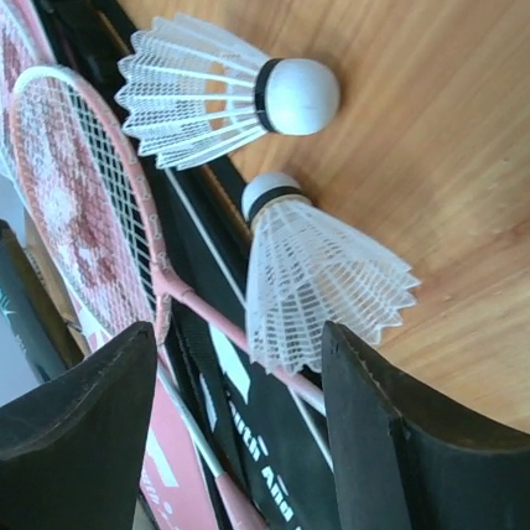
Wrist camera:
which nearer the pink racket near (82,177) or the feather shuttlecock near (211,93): The feather shuttlecock
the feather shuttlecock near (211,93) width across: 5.0 cm
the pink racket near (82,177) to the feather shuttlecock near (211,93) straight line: 18.3 cm
